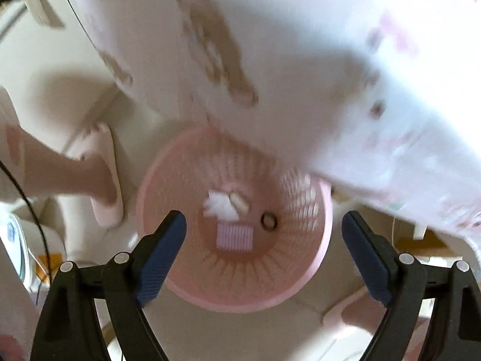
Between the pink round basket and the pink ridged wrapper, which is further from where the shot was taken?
Looks like the pink ridged wrapper.

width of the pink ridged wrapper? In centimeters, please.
My estimate is 7.3 cm.

